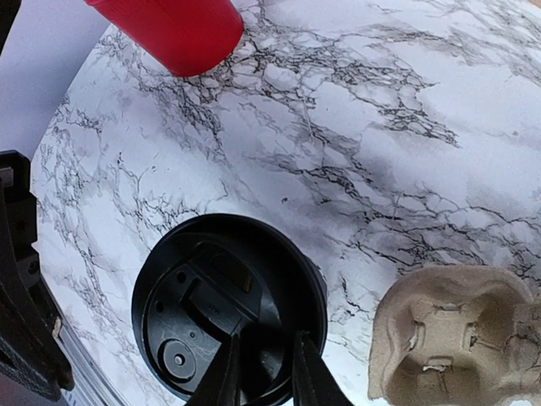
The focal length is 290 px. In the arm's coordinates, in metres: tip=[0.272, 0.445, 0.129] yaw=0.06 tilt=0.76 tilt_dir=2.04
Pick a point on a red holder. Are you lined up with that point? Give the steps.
Red holder: at (190, 35)
Where the gripper would land, going straight down: (266, 348)
Error right in the picture ≈ -0.095 m
Error up in the picture ≈ 0.235 m
Picture right, in the arm's axes = (cos(yaw), sin(yaw)) = (cos(0.06), sin(0.06)) = (0.998, 0.060)
Picture up, in the arm's axes = (-sin(yaw), cos(yaw)) = (-0.060, 0.998)
Move = error right · picture right + error up · picture up = -0.095 · (0.998, 0.060) + 0.235 · (-0.060, 0.998) = (-0.109, 0.229) m
Target = tip + move = (0.272, 0.445) + (-0.109, 0.229) = (0.163, 0.674) m
Distance to move = √((-0.109)² + 0.229²) = 0.254 m
Lined up (within 0.02 m)? 0.254 ≥ 0.02, so no
